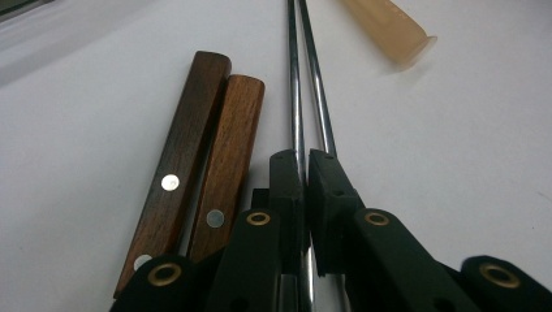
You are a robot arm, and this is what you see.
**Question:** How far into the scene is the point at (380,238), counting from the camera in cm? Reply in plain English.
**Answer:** Looks like 6.3 centimeters.

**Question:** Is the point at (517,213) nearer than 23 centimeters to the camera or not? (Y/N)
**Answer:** Y.

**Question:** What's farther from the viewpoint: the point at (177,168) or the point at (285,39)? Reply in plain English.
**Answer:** The point at (285,39) is the farther one.

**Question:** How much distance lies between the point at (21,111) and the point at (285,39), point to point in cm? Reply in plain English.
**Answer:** My estimate is 11.8 centimeters.

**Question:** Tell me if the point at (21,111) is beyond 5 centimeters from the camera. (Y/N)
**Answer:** Y.

